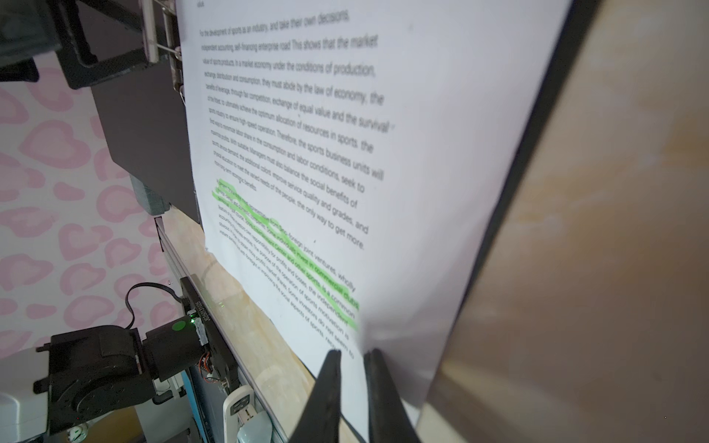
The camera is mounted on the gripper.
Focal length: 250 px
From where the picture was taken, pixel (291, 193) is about 112 millimeters away.
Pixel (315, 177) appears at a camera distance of 96 millimeters.
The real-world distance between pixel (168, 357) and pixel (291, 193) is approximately 325 millimeters.
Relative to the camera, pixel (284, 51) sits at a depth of 92 millimeters.
